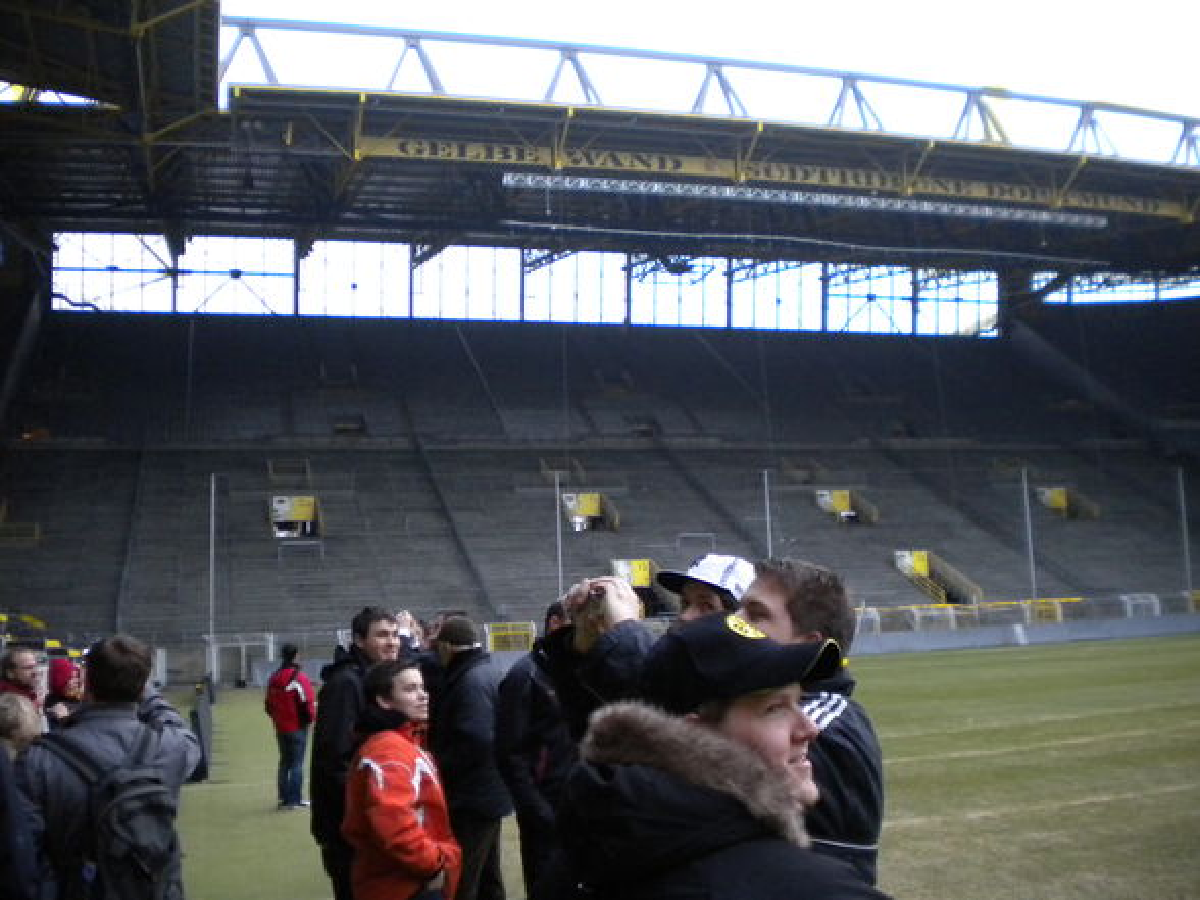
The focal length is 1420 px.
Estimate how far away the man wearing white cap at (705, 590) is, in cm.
470.7
